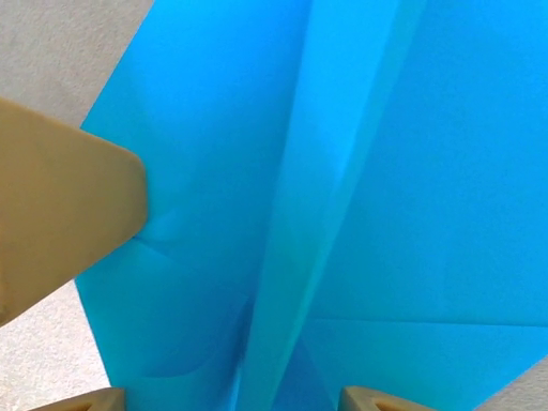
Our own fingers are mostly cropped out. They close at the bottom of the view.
> Looking down the gripper's axis, how far ahead of the tips is the paper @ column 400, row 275?
about 1.6 cm
> How much lateral travel brings the tool tip in line with the paper?
right: 3.8 cm
